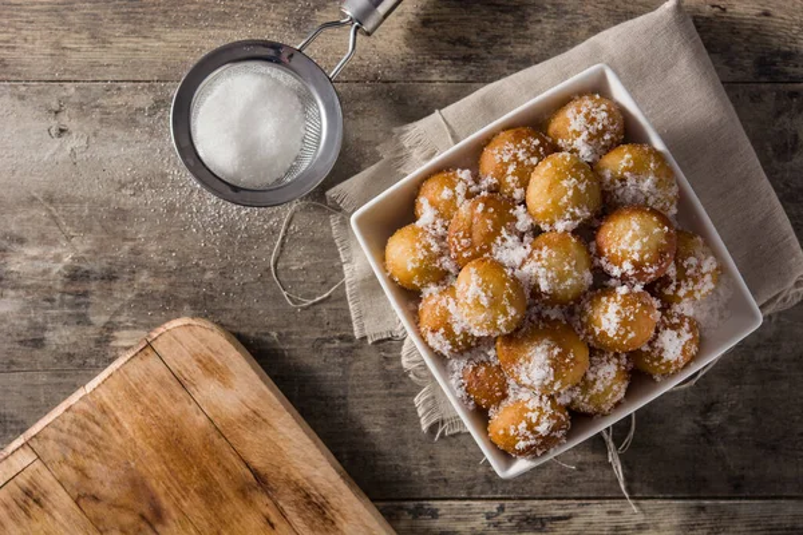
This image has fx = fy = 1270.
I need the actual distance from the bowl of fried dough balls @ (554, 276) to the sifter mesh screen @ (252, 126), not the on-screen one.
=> approx. 19.9 cm
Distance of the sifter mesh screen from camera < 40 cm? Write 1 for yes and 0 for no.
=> 0
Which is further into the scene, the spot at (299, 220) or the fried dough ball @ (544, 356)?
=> the spot at (299, 220)
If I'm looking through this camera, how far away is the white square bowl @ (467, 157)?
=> approx. 61.0 cm
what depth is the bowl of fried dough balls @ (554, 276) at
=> approx. 56.7 cm
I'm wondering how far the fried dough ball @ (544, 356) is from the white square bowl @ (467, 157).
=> approx. 10.6 cm
